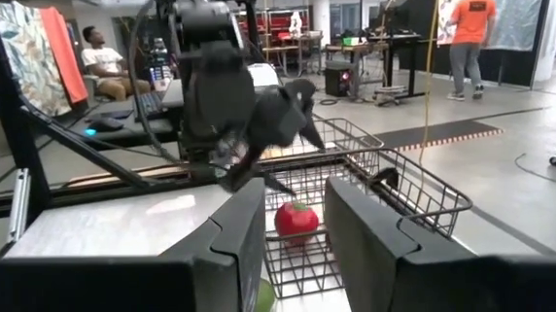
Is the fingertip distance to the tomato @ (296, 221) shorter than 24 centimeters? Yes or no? No
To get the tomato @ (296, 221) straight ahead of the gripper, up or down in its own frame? Down
